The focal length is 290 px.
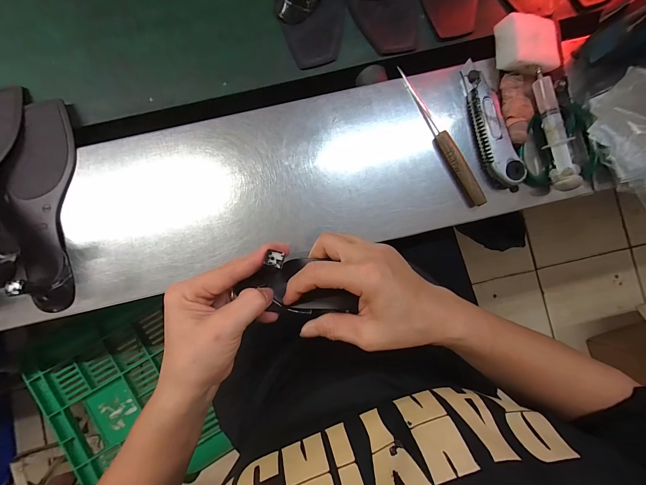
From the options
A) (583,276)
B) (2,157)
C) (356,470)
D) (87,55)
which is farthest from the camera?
(583,276)

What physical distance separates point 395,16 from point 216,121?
27.6 centimetres

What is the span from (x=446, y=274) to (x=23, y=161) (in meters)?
0.57

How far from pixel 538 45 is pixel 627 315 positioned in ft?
3.57

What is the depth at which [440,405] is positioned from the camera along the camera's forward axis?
0.20 meters

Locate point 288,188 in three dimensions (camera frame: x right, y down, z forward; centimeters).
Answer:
(-4.2, -6.7, 36.0)

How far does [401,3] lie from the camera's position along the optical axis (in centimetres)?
39.0

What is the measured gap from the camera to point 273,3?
1.285 feet

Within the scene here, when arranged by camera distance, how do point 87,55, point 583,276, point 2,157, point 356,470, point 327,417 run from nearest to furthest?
point 356,470, point 327,417, point 2,157, point 87,55, point 583,276

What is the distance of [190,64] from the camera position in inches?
15.32

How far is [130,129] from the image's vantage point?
374mm

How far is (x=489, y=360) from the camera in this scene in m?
0.24

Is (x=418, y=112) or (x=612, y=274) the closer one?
(x=418, y=112)

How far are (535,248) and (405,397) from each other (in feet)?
4.72

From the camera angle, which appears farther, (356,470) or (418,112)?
(418,112)

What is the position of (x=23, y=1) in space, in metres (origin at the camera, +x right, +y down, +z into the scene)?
(-0.400, -0.321, 0.389)

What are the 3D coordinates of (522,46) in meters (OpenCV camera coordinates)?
(0.240, -0.235, 0.351)

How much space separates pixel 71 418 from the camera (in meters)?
0.56

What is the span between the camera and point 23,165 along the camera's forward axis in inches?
13.68

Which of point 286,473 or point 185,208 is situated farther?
point 185,208

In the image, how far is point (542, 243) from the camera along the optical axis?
129.7 cm

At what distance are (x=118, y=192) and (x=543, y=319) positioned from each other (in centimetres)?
150.1

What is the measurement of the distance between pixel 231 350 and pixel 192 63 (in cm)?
37.8
